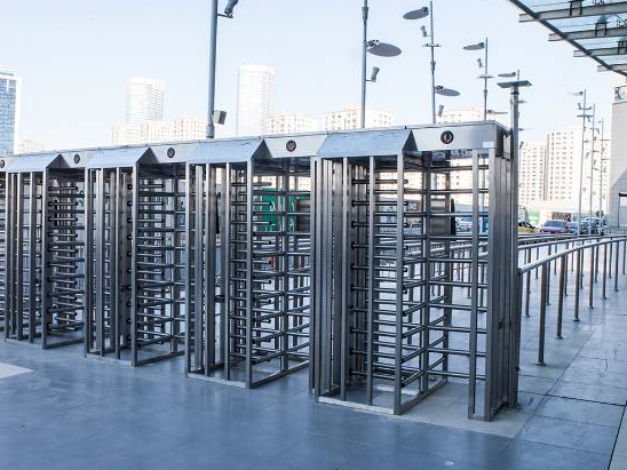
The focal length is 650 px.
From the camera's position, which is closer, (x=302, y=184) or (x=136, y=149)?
(x=136, y=149)

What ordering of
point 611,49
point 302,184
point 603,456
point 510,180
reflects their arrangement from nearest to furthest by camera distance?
1. point 603,456
2. point 510,180
3. point 302,184
4. point 611,49

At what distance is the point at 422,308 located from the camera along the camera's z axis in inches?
238

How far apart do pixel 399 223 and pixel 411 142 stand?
766 mm

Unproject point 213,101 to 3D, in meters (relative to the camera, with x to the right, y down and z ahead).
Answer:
(-1.62, -2.16, 10.37)

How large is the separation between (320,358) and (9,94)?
55514 millimetres

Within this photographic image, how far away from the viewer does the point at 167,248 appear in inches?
293

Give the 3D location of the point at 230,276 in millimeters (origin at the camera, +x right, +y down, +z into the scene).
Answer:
(-879, 436, 6807)

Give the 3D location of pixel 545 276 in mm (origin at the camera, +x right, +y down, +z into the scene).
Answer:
(2600, 463, 7370)

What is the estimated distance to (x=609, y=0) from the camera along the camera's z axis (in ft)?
34.9

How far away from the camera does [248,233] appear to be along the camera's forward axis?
639cm

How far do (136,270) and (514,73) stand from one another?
16081mm

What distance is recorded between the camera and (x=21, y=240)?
8.35 meters

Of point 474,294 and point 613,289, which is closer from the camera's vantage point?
point 474,294

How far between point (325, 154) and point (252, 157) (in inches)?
35.4

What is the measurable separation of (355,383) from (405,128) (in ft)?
8.63

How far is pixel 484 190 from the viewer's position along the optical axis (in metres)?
5.55

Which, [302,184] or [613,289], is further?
[613,289]

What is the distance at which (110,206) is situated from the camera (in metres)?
7.76

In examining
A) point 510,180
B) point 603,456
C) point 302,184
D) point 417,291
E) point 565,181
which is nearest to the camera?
point 603,456

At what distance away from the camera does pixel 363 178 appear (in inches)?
253

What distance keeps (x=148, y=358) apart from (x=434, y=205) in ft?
12.2

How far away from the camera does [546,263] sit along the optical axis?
23.9ft
